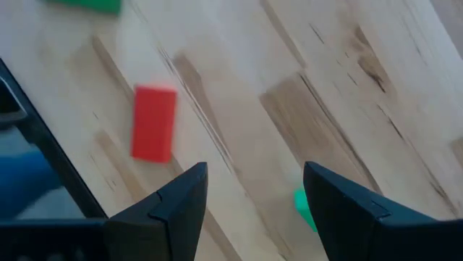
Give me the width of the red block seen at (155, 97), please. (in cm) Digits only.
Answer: 3.2
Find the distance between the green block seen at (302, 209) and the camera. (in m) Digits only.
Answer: 0.187
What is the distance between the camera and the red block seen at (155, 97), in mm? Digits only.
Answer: 183
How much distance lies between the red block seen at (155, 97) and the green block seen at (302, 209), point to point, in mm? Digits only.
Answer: 146
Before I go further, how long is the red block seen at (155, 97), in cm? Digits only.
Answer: 6.0
